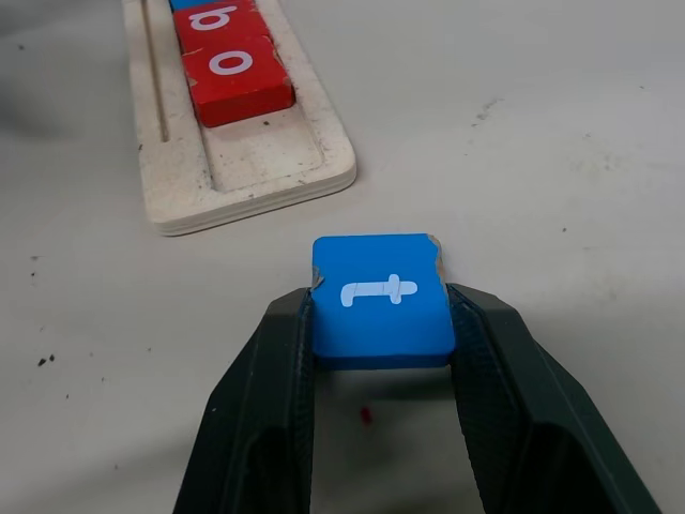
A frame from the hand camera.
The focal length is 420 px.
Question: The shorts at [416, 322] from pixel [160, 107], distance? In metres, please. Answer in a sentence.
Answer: I can't tell, because I don't see any shorts.

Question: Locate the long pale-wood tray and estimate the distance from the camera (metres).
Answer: [257, 171], 0.125 m

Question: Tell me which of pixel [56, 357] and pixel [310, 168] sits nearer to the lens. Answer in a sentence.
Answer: Pixel [56, 357] is nearer.

